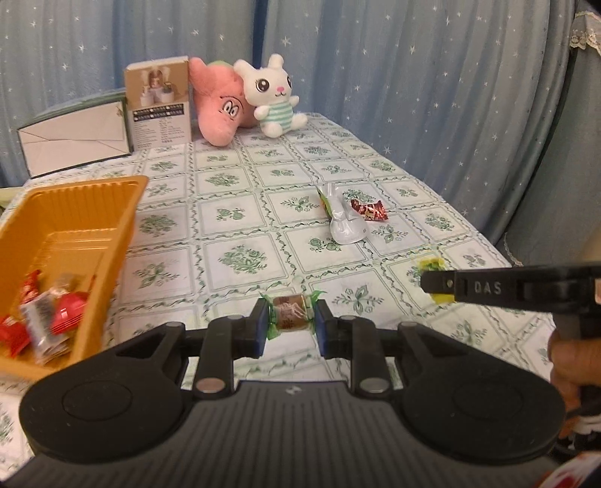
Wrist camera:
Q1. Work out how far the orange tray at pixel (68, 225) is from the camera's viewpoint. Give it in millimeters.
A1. 307

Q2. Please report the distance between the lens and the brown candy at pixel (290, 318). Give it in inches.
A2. 5.3

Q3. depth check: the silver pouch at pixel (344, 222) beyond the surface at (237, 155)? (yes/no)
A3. No.

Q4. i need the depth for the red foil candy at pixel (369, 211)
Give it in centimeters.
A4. 38.3

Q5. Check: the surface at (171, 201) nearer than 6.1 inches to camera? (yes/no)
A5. No.

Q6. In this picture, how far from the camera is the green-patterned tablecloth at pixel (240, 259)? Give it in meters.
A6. 0.309

